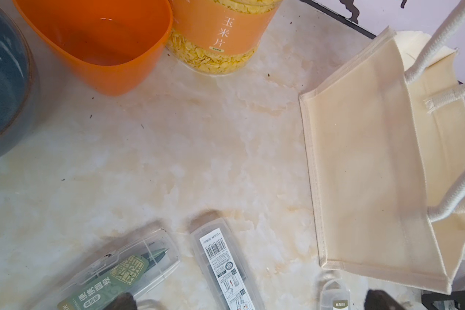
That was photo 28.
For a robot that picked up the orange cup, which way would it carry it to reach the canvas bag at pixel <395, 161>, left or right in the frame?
right
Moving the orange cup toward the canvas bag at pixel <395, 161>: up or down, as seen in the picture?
down
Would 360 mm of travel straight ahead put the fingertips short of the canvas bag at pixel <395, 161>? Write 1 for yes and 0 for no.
0
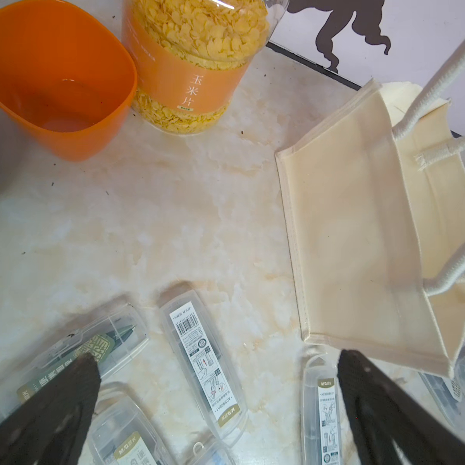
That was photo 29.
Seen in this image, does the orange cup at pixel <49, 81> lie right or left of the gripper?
left
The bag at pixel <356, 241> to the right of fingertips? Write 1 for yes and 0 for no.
1
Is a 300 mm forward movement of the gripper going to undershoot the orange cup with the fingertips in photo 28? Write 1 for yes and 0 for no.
0
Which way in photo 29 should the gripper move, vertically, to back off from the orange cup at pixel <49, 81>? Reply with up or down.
down
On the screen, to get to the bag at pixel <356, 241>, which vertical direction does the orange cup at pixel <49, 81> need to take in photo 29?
down
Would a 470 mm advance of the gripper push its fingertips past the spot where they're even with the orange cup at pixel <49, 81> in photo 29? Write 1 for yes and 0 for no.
1
